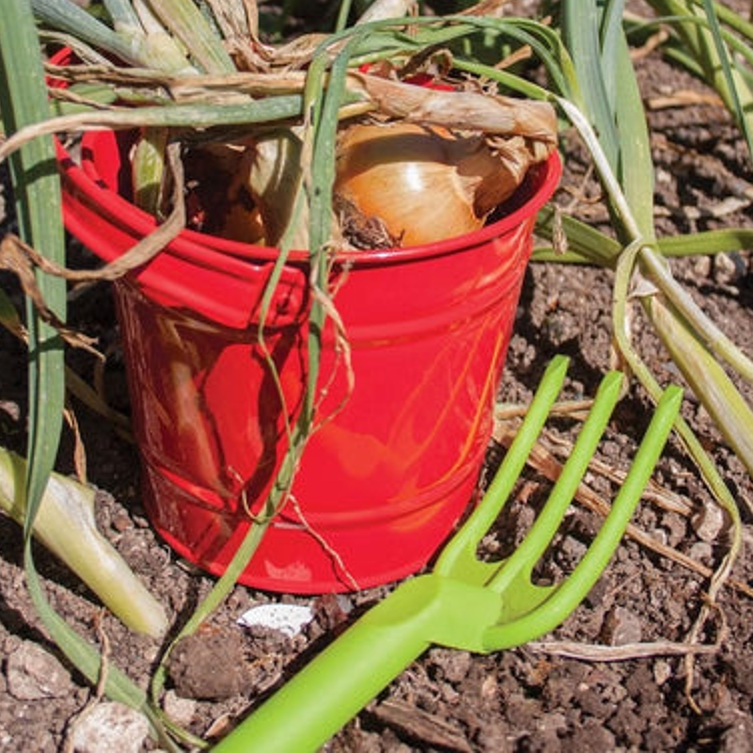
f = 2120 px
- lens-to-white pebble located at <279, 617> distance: 30.7 inches
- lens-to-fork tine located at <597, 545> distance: 29.8 inches
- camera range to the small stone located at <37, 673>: 29.2 inches
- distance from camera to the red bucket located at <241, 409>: 28.3 inches
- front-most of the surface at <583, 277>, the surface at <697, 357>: the surface at <697, 357>
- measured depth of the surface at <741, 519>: 32.3 inches
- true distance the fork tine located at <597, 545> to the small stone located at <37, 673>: 8.0 inches
